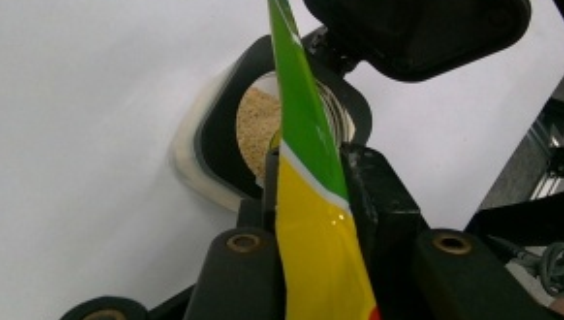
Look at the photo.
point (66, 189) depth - 22.6 cm.
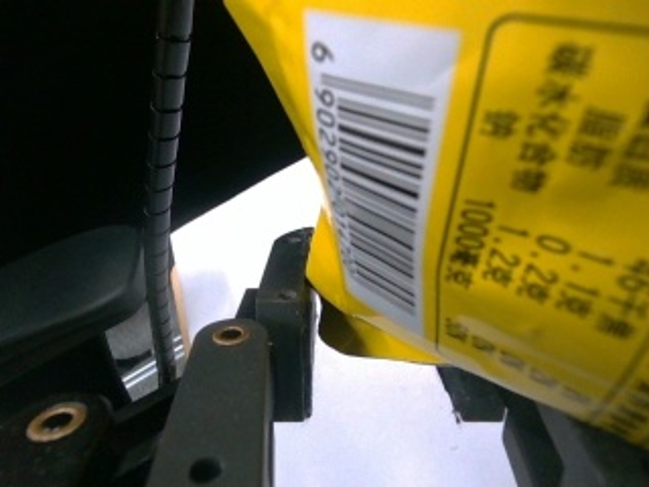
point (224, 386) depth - 6.4 cm.
